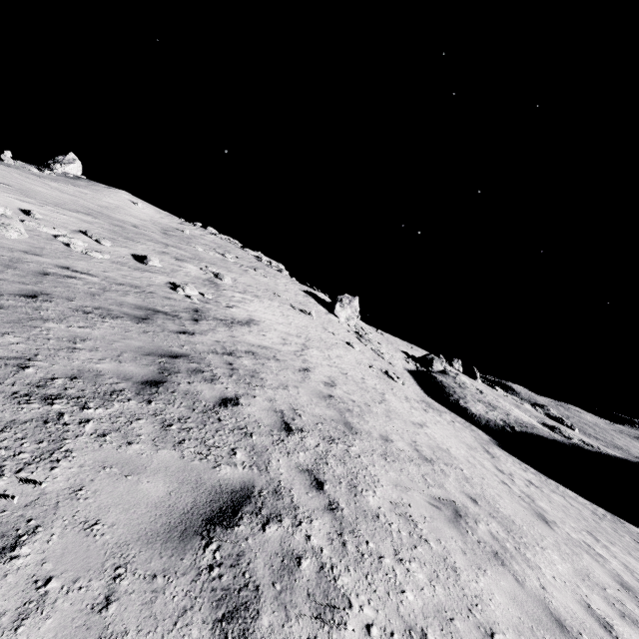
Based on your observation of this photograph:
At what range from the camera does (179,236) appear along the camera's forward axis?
3186cm

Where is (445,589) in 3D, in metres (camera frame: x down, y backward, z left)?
(2.75, -3.26, -1.29)

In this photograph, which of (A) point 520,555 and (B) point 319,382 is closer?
(A) point 520,555

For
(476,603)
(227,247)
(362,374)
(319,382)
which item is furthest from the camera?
(227,247)

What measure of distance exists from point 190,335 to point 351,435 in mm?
4976

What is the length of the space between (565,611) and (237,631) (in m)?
4.40

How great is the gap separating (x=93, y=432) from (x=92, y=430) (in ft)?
0.12

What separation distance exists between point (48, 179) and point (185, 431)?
3357 centimetres

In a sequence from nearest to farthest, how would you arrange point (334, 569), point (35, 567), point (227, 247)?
1. point (35, 567)
2. point (334, 569)
3. point (227, 247)

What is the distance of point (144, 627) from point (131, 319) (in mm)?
7115

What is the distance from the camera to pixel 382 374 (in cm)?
2206

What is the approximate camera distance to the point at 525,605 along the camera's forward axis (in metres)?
3.67

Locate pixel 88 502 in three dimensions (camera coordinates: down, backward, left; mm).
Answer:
(1402, -2445, 1769)

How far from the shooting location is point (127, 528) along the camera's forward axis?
2.38m

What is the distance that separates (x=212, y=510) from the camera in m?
2.89

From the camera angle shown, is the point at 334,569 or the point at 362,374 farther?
the point at 362,374

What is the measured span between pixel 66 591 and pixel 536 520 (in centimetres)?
872

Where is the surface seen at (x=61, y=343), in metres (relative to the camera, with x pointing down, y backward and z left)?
(0.37, -4.88, 3.94)

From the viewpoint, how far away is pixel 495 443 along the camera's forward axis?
68.4 feet

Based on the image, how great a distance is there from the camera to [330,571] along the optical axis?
2797 millimetres

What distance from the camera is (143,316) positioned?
8594mm

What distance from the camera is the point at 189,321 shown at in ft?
33.7
